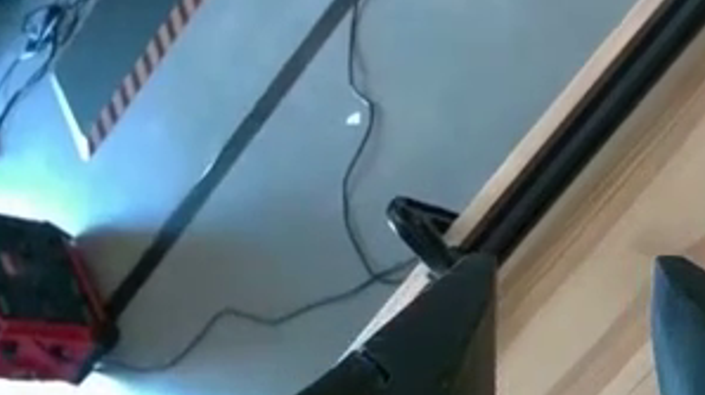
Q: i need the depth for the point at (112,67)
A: Estimated at 2.64 metres.
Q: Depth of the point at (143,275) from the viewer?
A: Approximately 2.26 metres.
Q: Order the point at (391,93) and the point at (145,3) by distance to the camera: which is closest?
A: Looks like the point at (391,93).
